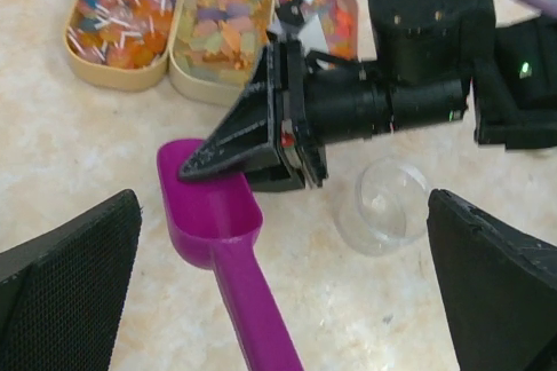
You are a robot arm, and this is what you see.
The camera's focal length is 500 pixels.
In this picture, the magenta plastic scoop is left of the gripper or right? left
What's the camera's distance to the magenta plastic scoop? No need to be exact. about 13 in
